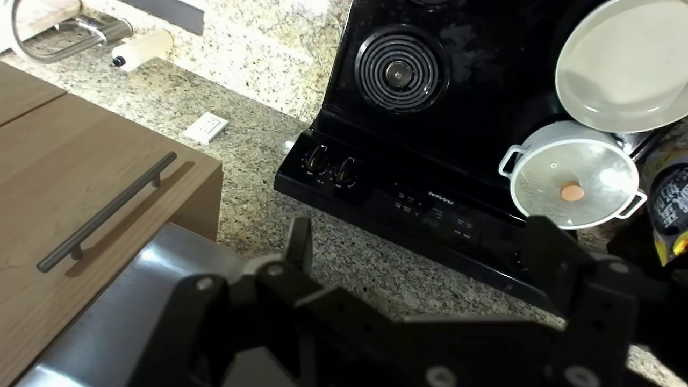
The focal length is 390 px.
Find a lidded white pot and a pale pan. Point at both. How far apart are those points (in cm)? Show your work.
Lidded white pot: at (591, 177), depth ≈ 86.9 cm
Pale pan: at (624, 65), depth ≈ 80.6 cm
Offset across the image ≈ 22.7 cm
Depth offset = 86.9 − 80.6 = 6.3 cm
Total distance = √(offset across the image² + depth offset²) = √(22.7² + 6.3²) = 23.6 cm
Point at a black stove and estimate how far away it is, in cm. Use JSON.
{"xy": [483, 107], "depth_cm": 96.5}
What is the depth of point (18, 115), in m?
0.517
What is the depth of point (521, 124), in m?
0.964
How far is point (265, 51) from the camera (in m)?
1.102
